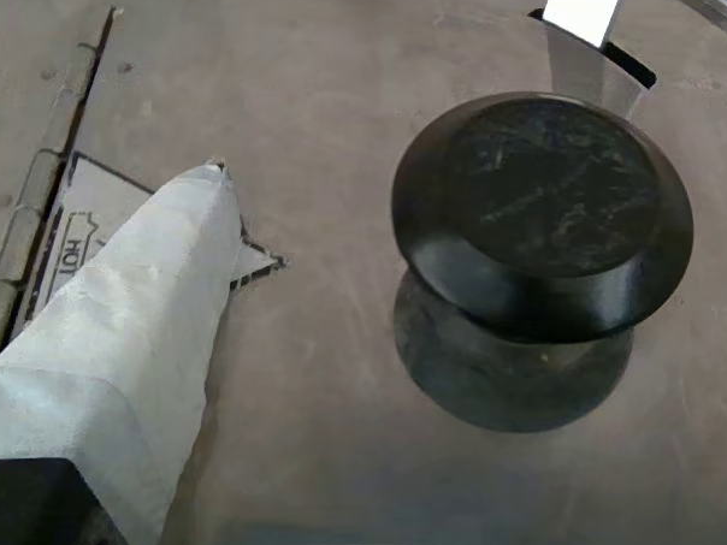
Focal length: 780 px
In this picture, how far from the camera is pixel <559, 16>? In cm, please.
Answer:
17.0 cm
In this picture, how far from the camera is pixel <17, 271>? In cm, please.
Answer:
14.2 cm
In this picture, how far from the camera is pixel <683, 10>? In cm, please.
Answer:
17.1 cm
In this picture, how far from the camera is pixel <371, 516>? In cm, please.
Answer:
12.1 cm
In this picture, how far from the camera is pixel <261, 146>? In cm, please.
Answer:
15.7 cm
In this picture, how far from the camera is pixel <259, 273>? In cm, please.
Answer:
14.4 cm
